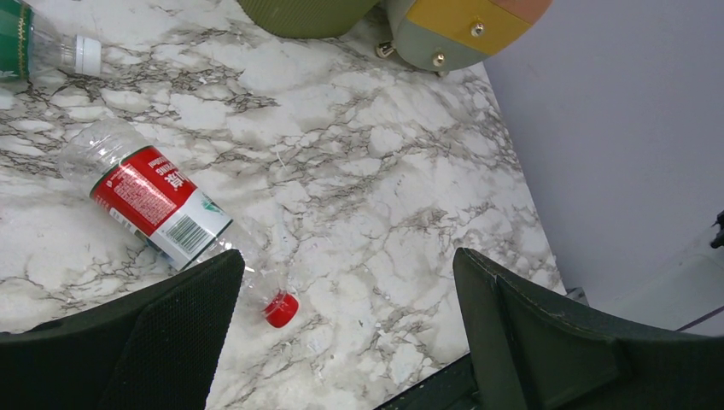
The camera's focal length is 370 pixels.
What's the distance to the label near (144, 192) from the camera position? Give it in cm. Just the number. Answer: 28.3
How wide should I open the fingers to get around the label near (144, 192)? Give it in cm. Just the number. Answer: 6.0
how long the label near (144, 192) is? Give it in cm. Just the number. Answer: 8.9
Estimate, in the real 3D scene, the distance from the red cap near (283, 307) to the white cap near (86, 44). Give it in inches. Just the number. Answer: 11.0
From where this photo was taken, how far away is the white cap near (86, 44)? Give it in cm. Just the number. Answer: 30.5
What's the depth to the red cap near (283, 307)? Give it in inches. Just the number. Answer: 13.4
